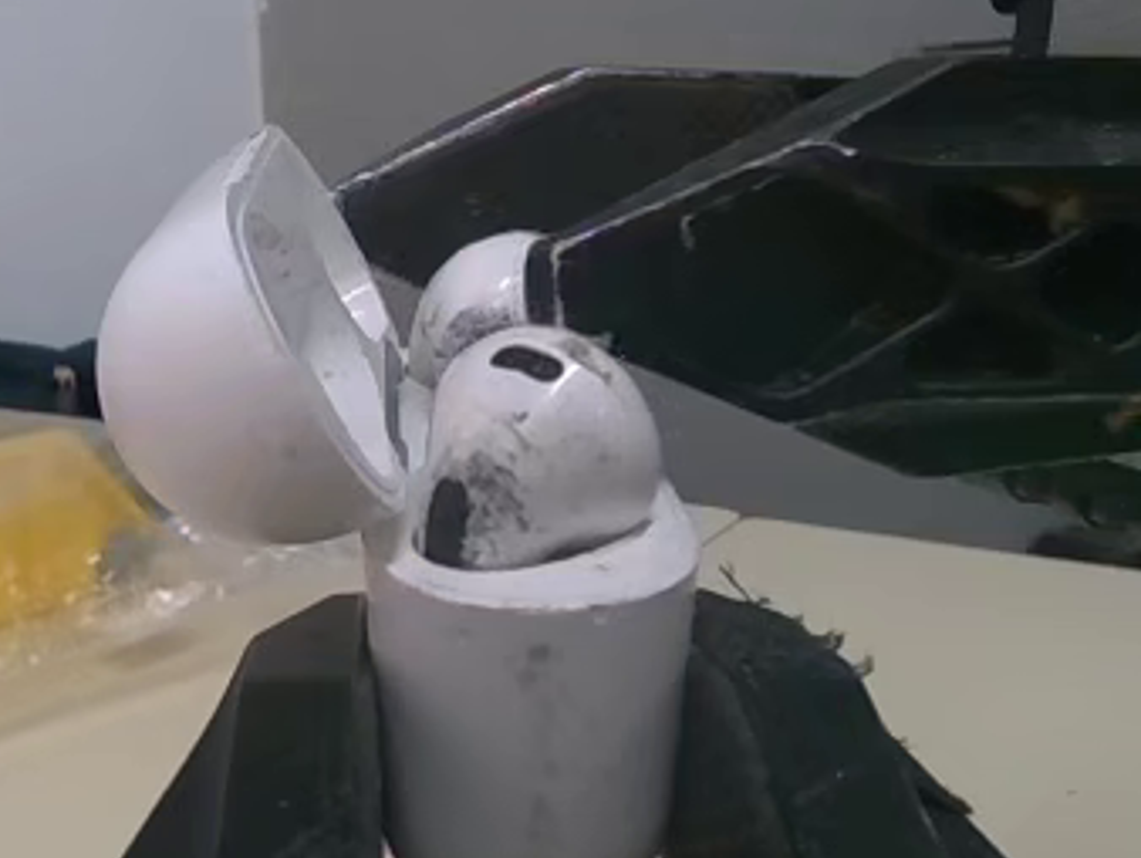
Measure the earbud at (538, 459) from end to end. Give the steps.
Physical span ≈ 1.3 cm
Opposite edges: (538, 329), (538, 562)
Apparent span = 562 - 329 = 233 px
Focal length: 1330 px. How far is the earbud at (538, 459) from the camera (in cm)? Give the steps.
Distance from the camera = focal length * physical span / apparent span = 1330 * 1.3 / 233 = 7.4 cm
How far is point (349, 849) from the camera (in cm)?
6.5
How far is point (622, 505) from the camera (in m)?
0.074
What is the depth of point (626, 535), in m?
0.076
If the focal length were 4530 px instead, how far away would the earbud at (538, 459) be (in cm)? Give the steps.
Distance from the camera = focal length * physical span / apparent span = 4530 * 1.3 / 233 = 25.3 cm
